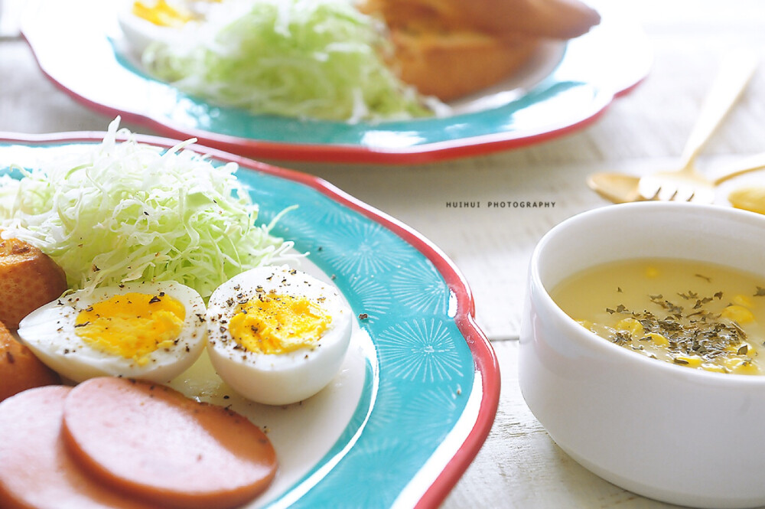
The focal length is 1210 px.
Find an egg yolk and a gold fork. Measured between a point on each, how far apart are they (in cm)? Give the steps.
Egg yolk: at (131, 324), depth ≈ 37.9 cm
Gold fork: at (701, 135), depth ≈ 53.2 cm
Gap across the image ≈ 23.1 cm
Depth gap = 53.2 - 37.9 = 15.3 cm
Total distance = √(gap across the image² + depth gap²) = √(23.1² + 15.3²) = 27.7 cm
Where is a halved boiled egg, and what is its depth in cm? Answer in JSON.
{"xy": [118, 331], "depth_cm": 37.6}
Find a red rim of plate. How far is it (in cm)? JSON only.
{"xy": [346, 152], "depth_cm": 48.5}
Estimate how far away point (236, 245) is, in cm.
42.3
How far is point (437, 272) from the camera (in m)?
0.413
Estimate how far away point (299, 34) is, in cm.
55.8
